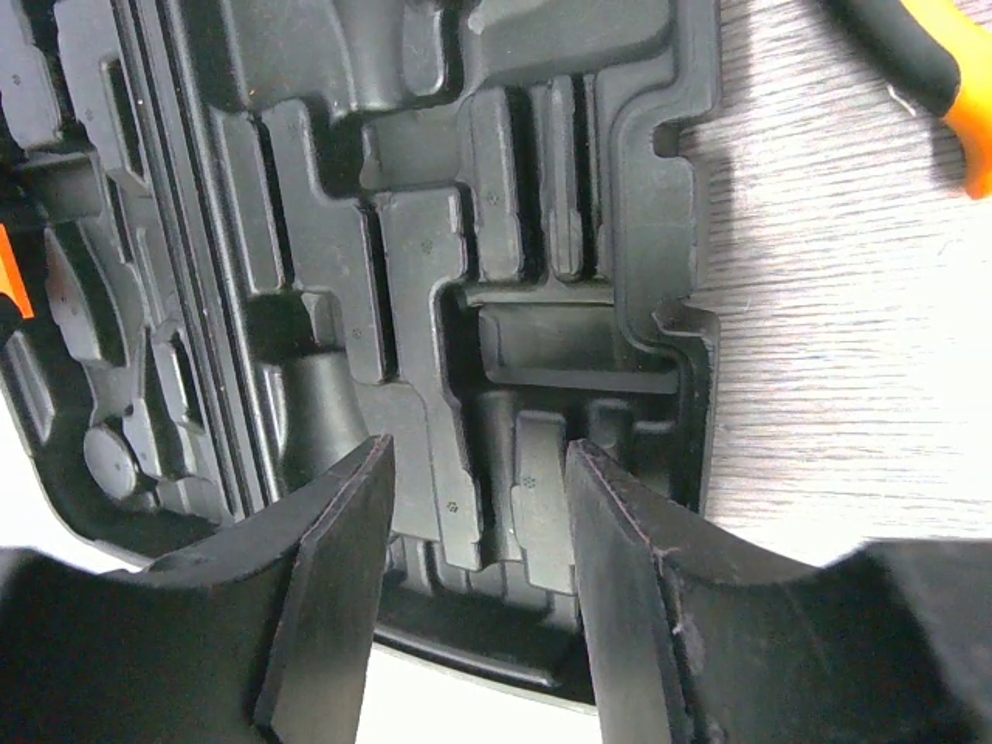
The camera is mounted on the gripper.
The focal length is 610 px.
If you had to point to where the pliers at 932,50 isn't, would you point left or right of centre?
left

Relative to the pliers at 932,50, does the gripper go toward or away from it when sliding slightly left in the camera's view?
away from

